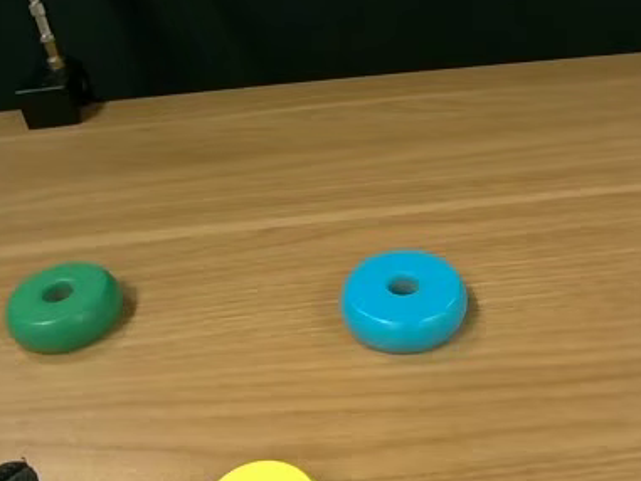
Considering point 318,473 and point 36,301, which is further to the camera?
point 36,301

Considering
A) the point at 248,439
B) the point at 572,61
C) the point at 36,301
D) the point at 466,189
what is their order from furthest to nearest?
the point at 572,61 > the point at 466,189 > the point at 36,301 > the point at 248,439

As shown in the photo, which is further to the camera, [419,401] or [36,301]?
[36,301]

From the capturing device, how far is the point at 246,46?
71.0 cm

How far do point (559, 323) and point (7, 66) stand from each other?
643 millimetres

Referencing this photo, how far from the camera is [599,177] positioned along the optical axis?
42.5 cm

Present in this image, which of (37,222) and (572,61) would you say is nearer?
(37,222)

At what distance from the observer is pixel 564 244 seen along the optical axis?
1.214 feet

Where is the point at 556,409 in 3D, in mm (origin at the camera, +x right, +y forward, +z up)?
(102, 276, -73)

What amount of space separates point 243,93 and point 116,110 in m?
0.114

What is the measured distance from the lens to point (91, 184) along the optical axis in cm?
48.7

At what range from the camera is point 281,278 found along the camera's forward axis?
1.219ft

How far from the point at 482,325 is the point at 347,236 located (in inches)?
4.32

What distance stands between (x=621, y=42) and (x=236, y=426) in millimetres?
605

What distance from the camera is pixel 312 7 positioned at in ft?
2.247

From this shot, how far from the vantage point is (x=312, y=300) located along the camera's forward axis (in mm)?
353

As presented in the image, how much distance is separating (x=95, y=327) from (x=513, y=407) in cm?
21.0

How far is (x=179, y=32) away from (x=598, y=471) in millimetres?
612

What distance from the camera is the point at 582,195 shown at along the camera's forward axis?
1.346 feet

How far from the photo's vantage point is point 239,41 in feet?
2.324

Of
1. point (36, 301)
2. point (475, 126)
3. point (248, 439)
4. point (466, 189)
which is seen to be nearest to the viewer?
point (248, 439)

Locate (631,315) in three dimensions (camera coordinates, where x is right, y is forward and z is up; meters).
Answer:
(0.156, 0.318, -0.038)

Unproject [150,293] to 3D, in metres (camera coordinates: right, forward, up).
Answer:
(-0.095, 0.373, -0.030)
